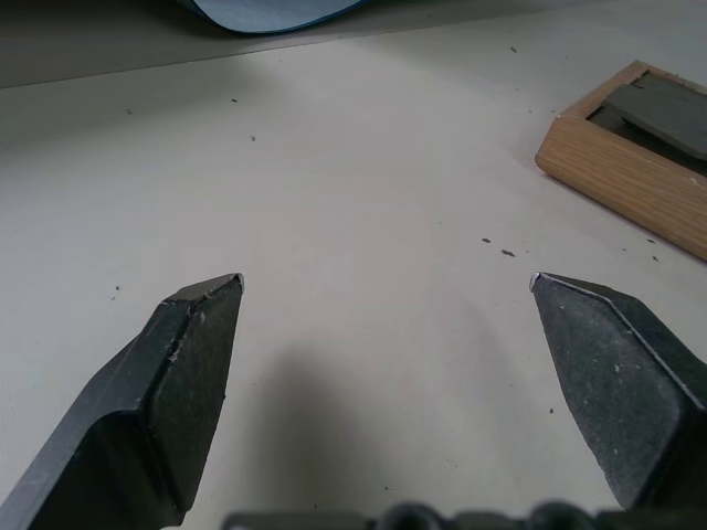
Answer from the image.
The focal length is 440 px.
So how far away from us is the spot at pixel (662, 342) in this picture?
It's roughly 67 mm from the lens.
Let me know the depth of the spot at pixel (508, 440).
About 115 mm.
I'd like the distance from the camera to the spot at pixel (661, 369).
It's roughly 64 mm from the lens.
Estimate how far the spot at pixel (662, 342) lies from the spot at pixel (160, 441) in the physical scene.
Somewhere around 77 mm.
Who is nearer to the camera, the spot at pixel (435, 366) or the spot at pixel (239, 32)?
Closer: the spot at pixel (435, 366)
